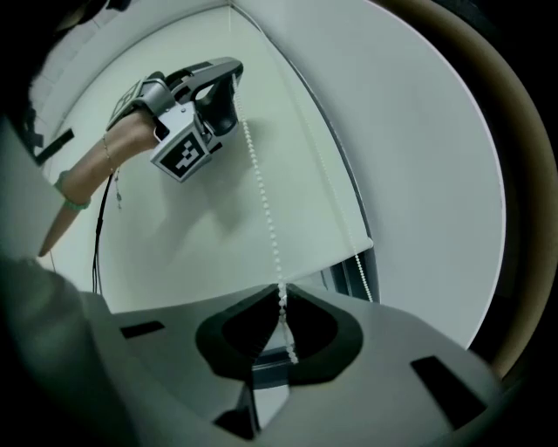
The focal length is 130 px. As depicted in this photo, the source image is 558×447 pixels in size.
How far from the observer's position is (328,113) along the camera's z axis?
241 mm
